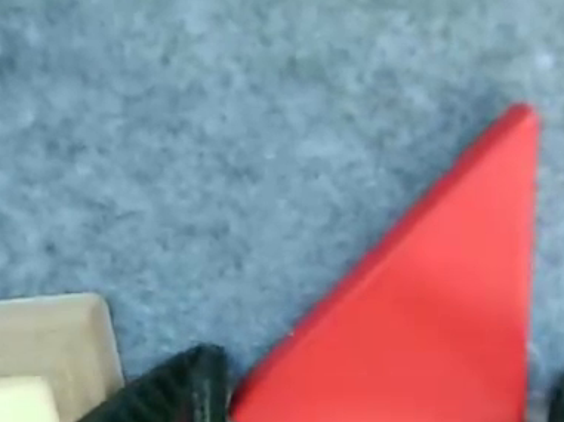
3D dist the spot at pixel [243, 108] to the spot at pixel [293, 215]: 19 mm.
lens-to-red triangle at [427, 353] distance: 107 mm.
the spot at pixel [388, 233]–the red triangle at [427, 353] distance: 20 mm.
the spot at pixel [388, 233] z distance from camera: 109 mm.
